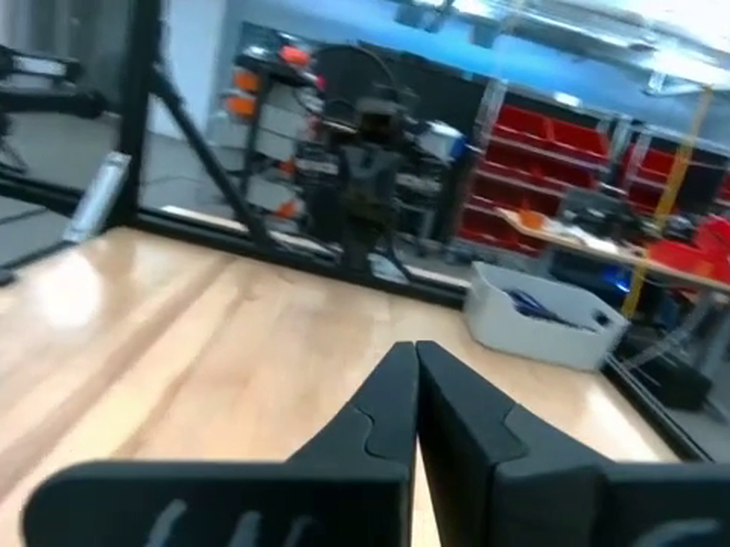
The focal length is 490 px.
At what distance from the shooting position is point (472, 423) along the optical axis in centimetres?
6.7

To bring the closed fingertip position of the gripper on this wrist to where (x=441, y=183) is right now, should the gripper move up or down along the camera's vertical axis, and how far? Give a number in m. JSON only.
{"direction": "up", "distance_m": 0.127}

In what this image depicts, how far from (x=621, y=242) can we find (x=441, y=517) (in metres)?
2.89

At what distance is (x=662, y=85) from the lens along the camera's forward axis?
4252mm

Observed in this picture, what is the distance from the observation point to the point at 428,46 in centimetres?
423.3

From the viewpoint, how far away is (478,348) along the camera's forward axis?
629mm

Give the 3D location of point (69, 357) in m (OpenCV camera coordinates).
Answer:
(-0.239, 0.068, 0.392)

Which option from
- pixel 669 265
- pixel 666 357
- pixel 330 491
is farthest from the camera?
pixel 666 357

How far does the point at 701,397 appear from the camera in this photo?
8.402 feet

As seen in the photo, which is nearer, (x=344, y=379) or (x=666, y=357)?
(x=344, y=379)

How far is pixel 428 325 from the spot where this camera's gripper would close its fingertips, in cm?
55.6

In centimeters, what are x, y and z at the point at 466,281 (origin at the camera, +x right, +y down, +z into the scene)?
(18.0, 1.5, 87.3)

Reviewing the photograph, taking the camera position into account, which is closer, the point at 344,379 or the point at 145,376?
the point at 145,376

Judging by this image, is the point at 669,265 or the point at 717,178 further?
the point at 717,178

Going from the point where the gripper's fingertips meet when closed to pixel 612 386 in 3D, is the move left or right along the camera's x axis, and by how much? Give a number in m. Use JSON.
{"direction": "right", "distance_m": 0.305}

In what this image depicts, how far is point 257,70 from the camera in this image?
2.41m

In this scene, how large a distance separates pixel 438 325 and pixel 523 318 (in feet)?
0.37

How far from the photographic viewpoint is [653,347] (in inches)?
116.10

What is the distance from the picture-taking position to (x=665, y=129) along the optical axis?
13.803 feet

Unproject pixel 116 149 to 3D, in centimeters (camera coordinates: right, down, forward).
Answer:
(-35.3, -17.6, 69.3)

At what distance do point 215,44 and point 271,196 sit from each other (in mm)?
2232

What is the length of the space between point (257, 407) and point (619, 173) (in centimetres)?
439.7

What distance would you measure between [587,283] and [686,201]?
114.3 cm

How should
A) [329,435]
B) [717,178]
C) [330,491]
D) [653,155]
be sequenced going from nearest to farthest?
[330,491]
[329,435]
[717,178]
[653,155]

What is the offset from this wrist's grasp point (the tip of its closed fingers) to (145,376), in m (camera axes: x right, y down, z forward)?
(-0.188, 0.064, 0.286)

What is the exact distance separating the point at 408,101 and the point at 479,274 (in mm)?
254

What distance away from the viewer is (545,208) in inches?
158.86
